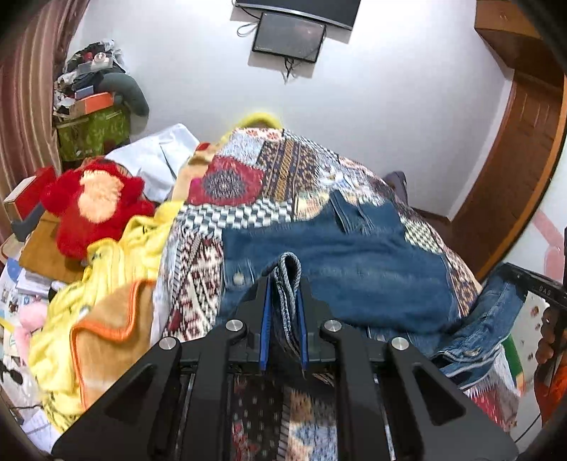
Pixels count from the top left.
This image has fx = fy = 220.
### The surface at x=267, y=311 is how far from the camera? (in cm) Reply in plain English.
Relative to the camera, the surface at x=267, y=311 sits at a depth of 8.6 cm.

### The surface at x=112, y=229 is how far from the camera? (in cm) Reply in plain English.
Relative to the camera, the surface at x=112, y=229 sits at a depth of 37.1 cm.

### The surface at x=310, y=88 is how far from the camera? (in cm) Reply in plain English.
Relative to the camera, the surface at x=310, y=88 sits at a depth of 122.0 cm.

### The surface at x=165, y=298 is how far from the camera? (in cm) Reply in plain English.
Relative to the camera, the surface at x=165, y=298 sits at a depth of 27.6 cm.

